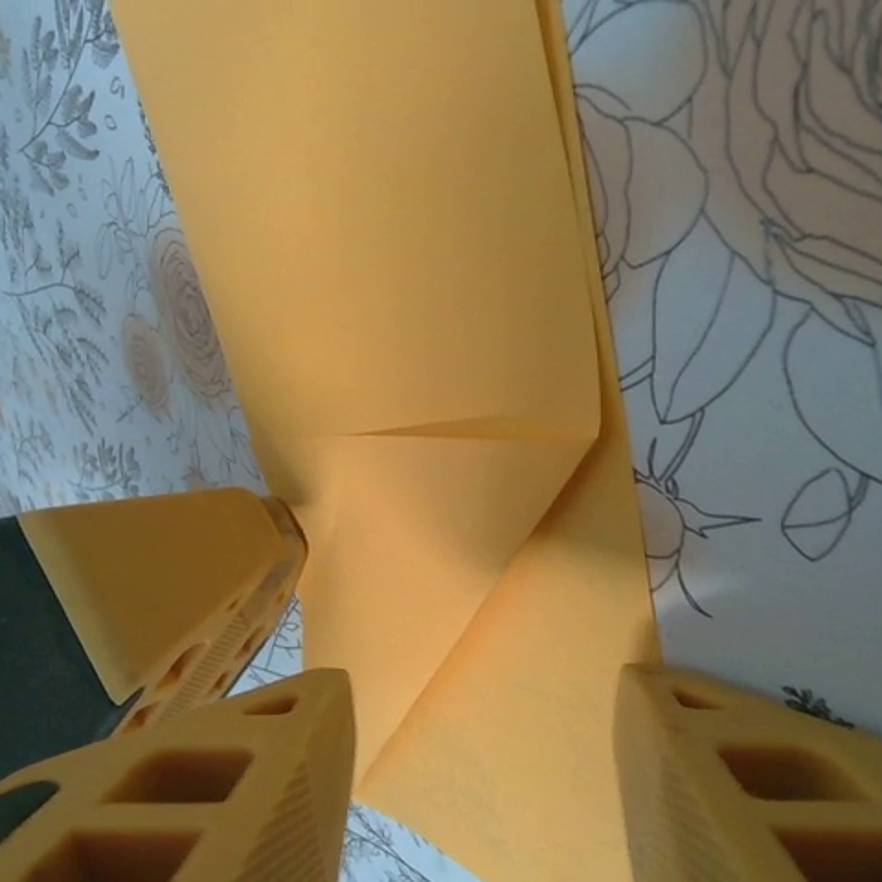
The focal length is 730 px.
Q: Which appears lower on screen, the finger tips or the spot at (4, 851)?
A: the spot at (4, 851)
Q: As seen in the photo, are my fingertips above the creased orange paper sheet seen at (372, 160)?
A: no
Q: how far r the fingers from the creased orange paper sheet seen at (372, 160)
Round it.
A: ~0.08 m
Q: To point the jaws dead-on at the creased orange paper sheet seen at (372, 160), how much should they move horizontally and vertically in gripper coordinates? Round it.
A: 0.02 m left, 0.06 m up
